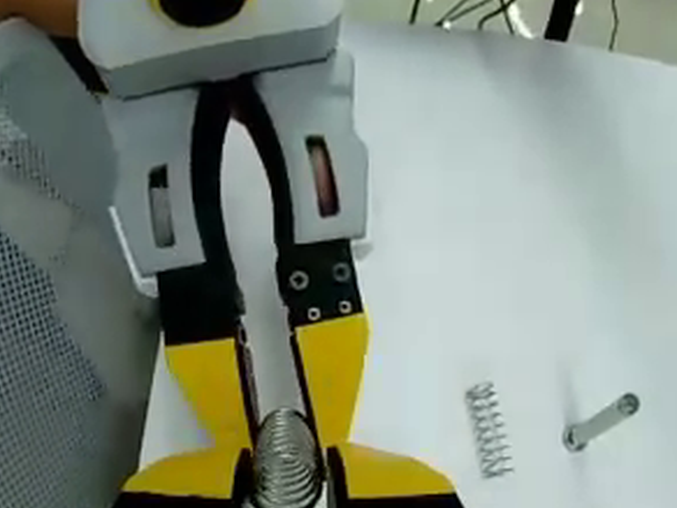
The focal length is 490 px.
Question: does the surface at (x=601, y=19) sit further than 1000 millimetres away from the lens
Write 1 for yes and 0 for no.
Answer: 1

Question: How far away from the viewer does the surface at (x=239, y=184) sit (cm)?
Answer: Somewhere near 34.5 centimetres.

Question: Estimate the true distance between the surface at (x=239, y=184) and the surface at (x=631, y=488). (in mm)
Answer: About 327 millimetres.

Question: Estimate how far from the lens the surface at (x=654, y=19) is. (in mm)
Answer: Approximately 2557 millimetres.

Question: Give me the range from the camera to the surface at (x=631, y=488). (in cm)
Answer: It's roughly 22.3 centimetres from the lens.

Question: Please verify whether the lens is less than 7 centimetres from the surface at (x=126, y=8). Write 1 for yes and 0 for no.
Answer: 0

